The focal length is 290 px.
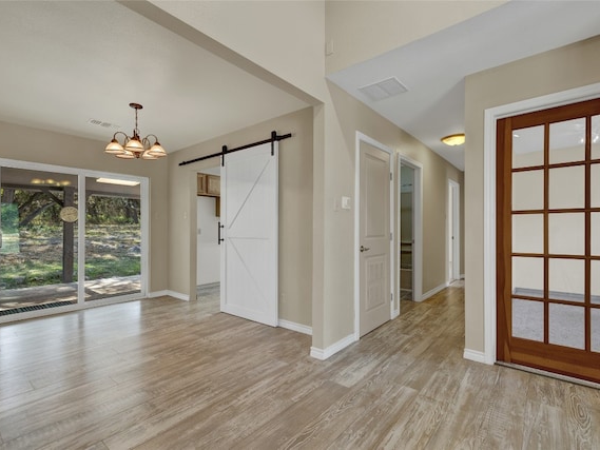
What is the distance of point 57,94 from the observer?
10.6 feet

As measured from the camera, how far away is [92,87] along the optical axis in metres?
3.06

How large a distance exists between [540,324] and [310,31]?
323cm

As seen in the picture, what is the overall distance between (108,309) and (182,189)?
2.24 m

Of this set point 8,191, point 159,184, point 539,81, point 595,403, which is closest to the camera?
point 595,403

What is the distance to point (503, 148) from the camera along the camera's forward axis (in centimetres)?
248

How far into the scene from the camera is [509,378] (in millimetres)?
2261

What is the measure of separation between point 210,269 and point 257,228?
315 centimetres

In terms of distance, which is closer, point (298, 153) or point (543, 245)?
point (543, 245)

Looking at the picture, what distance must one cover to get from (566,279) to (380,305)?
187 centimetres

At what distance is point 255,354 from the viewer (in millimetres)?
2900

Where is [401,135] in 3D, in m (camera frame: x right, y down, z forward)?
(1.46, -1.28, 4.12)

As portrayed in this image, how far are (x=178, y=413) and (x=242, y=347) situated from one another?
1118 mm

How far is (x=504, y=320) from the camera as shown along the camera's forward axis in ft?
8.16

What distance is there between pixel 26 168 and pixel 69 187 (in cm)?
52

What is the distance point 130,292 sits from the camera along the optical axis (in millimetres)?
5326

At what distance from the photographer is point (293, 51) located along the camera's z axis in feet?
8.00

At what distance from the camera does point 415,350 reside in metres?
2.89

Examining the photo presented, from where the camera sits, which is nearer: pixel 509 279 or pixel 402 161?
pixel 509 279

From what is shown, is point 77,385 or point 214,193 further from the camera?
point 214,193

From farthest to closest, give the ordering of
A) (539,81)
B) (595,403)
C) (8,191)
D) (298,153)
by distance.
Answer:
1. (8,191)
2. (298,153)
3. (539,81)
4. (595,403)

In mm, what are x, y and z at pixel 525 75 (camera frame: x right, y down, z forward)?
(1887, -1249, 2352)

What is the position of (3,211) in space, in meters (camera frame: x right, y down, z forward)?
(-3.99, -0.18, 4.14)
